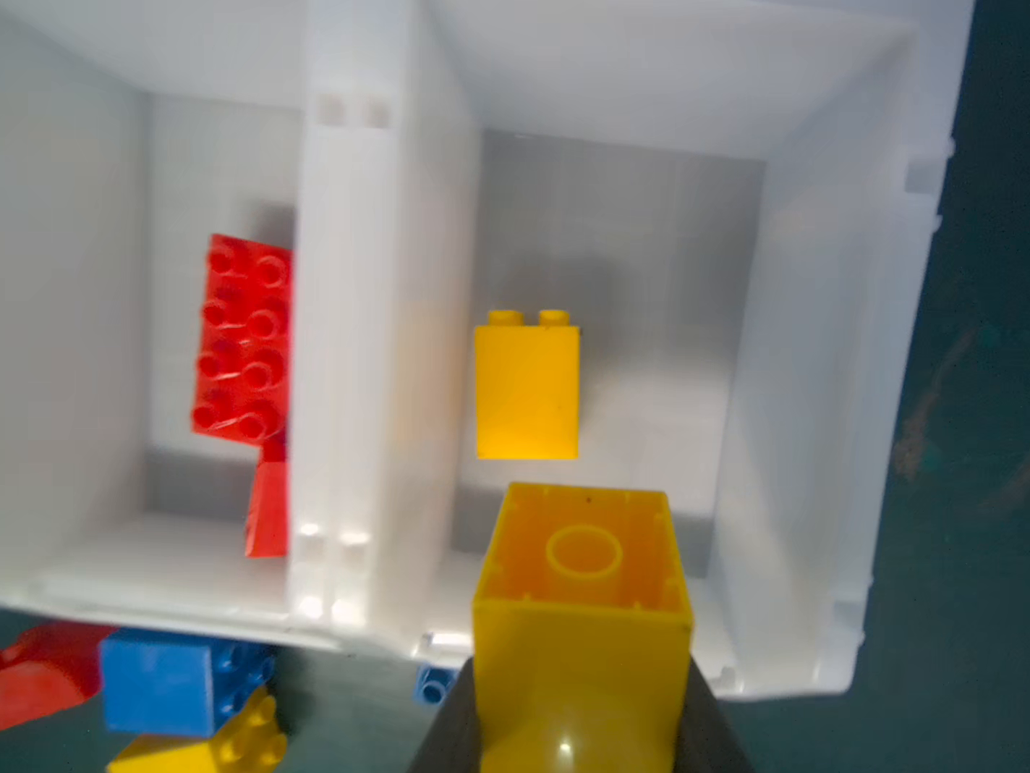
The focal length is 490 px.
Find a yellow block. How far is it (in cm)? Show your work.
Location: (582, 607)
Edge pixels: (474, 632), (689, 652)
Apparent span = sqrt((689 - 474)^2 + (652 - 632)^2) = 216 px
True span ≈ 3.3 cm
Depth = focal length * true span / apparent span = 490 * 3.3 / 216 = 7.5 cm
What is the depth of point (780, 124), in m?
0.146
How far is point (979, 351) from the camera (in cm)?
18.1
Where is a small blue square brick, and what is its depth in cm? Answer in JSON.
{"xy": [177, 682], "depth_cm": 16.9}
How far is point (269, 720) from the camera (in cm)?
19.5
